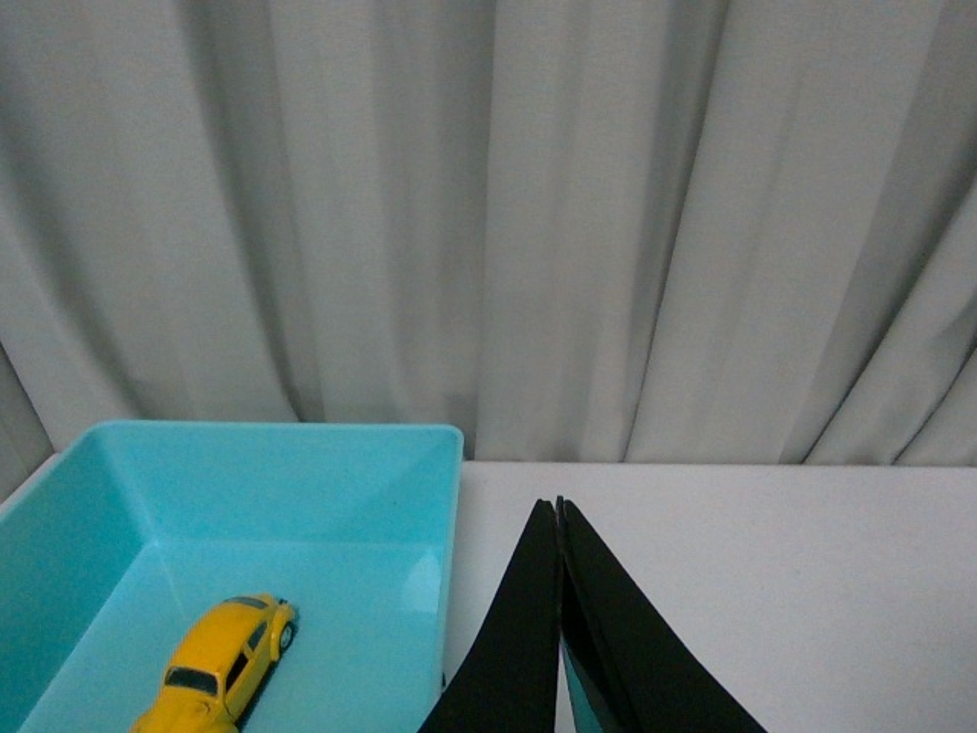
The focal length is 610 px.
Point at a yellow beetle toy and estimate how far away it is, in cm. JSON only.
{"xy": [214, 672], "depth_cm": 31.0}
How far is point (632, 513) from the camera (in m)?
0.474
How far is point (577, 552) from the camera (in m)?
0.083
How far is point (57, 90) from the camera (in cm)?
36.6
